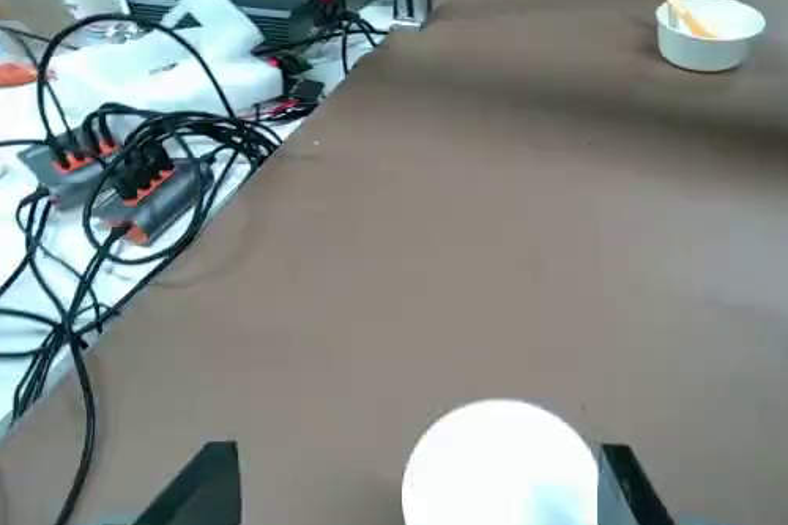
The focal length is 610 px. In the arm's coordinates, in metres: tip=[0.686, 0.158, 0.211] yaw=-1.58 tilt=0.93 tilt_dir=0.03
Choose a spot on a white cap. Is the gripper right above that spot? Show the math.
White cap: pixel (500, 498)
Spot straight below the gripper: (432, 500)
Offset right in the picture: about 0.020 m
Offset up in the picture: about 0.000 m
Picture right, in the arm's axes = (cos(yaw), sin(yaw)) = (cos(-1.58), sin(-1.58)) = (-0.009, -1.000)
Picture up, in the arm's axes = (-sin(yaw), cos(yaw)) = (1.000, -0.009)
Move = offset right * picture right + offset up * picture up = 0.020 * (-0.009, -1.000) + 0.000 * (1.000, -0.009) = (0.000, -0.020) m
Target = tip + move = (0.686, 0.158) + (0.000, -0.020) = (0.686, 0.138) m
Length of the move = sqrt(0.000^2 + (-0.020)^2) = 0.02000 m
Lined up (within 0.02 m)? 0.02000 >= 0.02, so no
